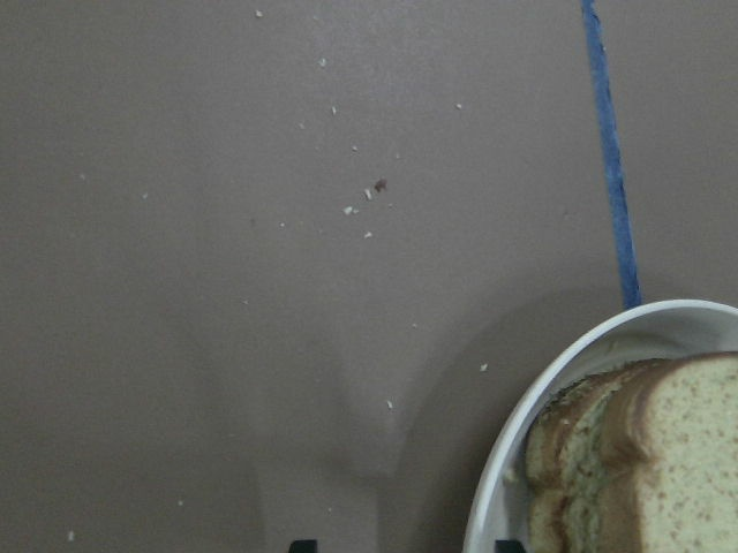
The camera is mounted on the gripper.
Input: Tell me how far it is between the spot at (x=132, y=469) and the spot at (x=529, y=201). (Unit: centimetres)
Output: 17.1
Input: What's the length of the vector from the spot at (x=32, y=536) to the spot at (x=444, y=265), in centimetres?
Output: 15.3
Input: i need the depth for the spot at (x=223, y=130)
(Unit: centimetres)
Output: 18.2
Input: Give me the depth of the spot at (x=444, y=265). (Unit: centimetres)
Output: 20.0
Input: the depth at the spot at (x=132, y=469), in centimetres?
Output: 15.8
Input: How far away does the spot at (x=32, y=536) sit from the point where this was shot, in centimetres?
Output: 14.8
